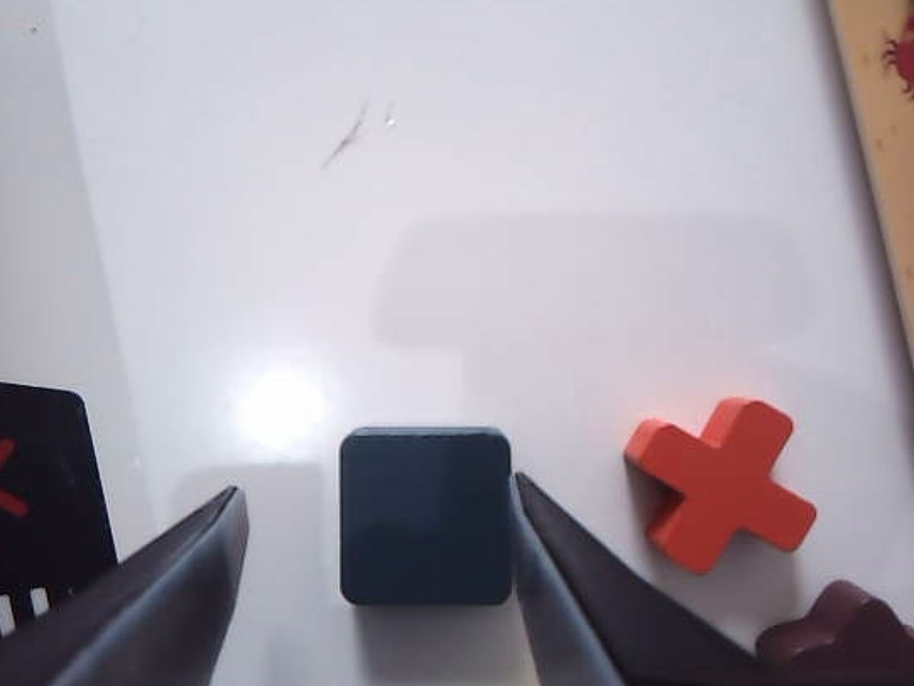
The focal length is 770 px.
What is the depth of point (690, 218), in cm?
16.0
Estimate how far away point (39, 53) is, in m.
0.203
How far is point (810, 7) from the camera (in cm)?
15.8
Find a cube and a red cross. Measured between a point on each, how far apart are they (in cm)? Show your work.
Cube: pixel (426, 514), depth ~ 14.8 cm
Red cross: pixel (722, 482), depth ~ 14.9 cm
Gap across the image ~ 5.8 cm
Depth gap = 14.9 - 14.8 = 0.1 cm
Distance = sqrt(gap across the image**2 + depth gap**2) = sqrt(5.8**2 + 0.1**2) = 5.8 cm
